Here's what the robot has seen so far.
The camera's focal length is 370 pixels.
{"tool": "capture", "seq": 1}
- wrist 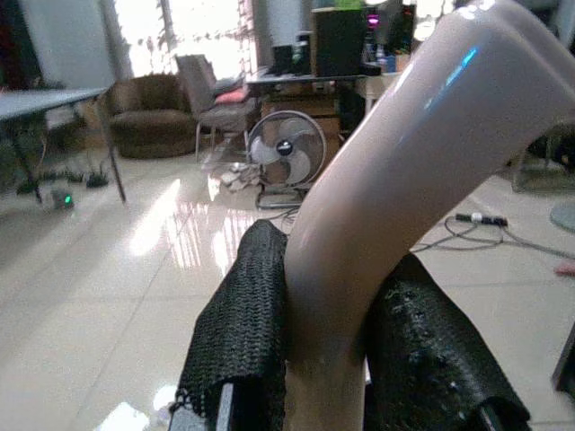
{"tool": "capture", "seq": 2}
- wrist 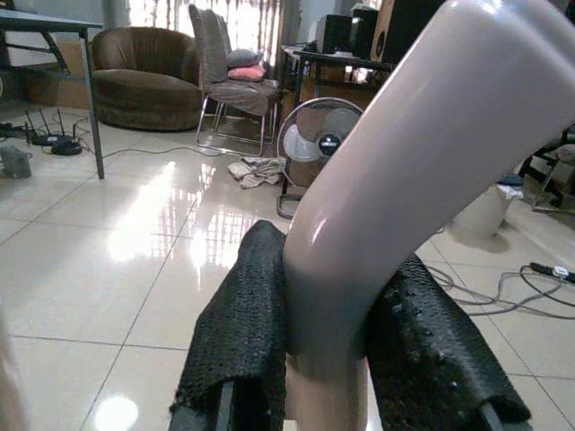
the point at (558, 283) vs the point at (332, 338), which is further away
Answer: point at (558, 283)
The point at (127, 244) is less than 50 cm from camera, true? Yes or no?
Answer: No
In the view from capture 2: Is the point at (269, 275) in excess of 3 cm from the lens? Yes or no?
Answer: Yes
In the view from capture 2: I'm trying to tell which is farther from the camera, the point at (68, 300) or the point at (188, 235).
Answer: point at (188, 235)
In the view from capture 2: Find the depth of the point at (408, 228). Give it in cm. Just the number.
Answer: 6.2
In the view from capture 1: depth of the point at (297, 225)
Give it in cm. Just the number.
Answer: 7.8
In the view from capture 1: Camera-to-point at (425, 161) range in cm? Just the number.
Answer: 6.4
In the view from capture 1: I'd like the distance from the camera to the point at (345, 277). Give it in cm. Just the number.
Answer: 6.9
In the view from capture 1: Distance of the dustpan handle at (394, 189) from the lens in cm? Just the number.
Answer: 6.5
